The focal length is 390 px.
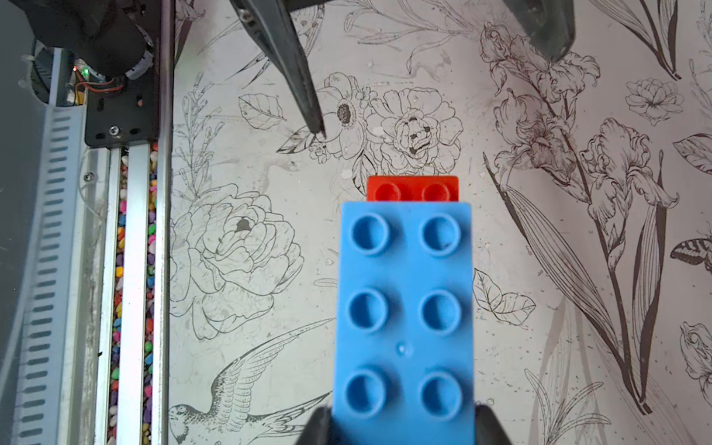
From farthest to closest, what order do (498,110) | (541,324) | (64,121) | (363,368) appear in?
(64,121)
(498,110)
(541,324)
(363,368)

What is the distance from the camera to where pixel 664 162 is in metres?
0.389

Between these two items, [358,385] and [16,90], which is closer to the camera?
[358,385]

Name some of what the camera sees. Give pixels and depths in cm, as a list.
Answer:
- red brick (412, 189): 12.7 cm
- light-blue brick (405, 347): 8.8 cm

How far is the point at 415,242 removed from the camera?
0.090 m

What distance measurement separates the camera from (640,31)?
0.426m

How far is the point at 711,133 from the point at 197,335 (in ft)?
1.873

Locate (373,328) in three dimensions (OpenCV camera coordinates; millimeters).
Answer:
(4, 21, 86)

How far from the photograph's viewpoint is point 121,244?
0.424 metres

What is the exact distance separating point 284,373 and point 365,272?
317 millimetres

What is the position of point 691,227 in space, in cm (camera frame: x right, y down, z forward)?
(34.7, 0.5, 37.1)

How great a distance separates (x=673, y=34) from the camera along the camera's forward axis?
0.421m

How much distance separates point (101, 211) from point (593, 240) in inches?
19.58

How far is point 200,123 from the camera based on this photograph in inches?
17.62

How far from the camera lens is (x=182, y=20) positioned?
482 mm

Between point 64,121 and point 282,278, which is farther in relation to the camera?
point 64,121

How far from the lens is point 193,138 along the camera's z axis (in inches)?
17.49

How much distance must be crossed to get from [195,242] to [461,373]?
37.7cm
